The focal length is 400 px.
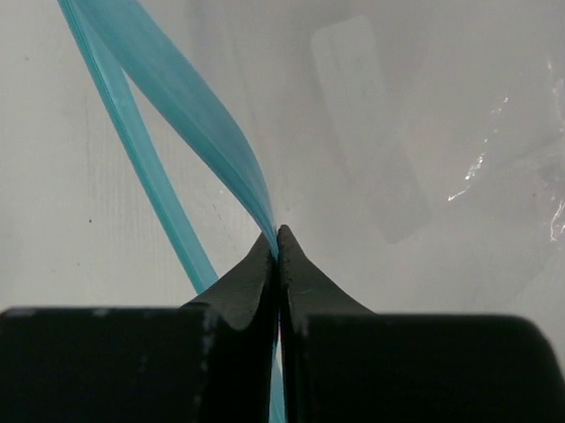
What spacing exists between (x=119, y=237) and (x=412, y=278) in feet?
0.763

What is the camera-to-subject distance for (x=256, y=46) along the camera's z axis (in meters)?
0.261

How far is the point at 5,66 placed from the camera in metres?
0.274

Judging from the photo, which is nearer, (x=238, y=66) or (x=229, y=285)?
(x=229, y=285)

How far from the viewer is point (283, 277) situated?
0.335 ft

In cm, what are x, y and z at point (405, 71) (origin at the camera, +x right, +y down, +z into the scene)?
(8.1, -9.3, 26.0)

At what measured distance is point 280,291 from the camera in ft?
0.320

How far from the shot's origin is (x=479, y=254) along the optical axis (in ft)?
0.976

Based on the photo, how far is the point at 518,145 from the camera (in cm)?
27.1

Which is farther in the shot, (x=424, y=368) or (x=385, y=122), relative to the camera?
(x=385, y=122)

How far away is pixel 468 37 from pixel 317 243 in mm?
172

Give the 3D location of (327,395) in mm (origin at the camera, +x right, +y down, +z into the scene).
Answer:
(4, 15, 31)

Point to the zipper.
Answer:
[187,108]

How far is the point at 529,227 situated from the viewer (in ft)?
0.945

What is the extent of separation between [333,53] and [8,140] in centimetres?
24.7

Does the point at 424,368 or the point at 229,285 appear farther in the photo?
the point at 229,285

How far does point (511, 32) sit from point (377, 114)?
0.095 m

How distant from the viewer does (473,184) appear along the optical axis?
281mm
